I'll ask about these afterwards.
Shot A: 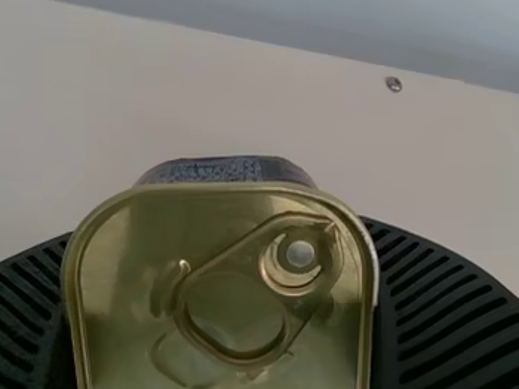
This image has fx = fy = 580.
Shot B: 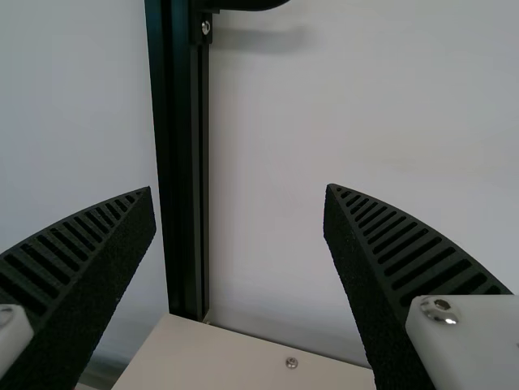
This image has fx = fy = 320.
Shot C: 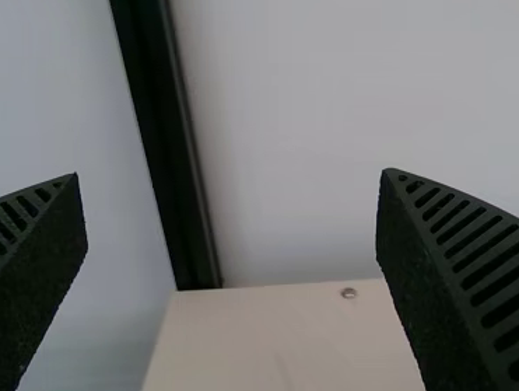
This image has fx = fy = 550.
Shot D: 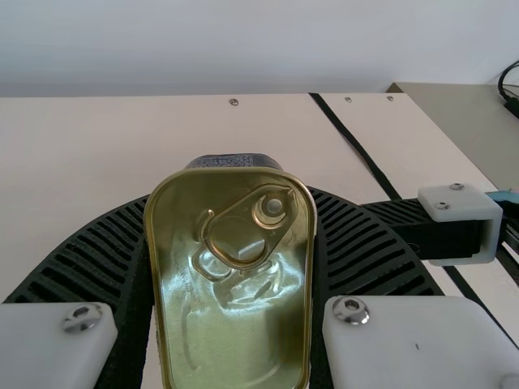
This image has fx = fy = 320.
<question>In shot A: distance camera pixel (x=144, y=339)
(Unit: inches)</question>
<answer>4.0</answer>
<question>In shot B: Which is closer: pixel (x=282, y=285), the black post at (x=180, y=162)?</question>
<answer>black post at (x=180, y=162)</answer>
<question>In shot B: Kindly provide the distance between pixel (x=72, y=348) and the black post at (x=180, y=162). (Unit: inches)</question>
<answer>9.6</answer>
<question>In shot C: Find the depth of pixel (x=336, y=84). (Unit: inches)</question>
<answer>19.2</answer>
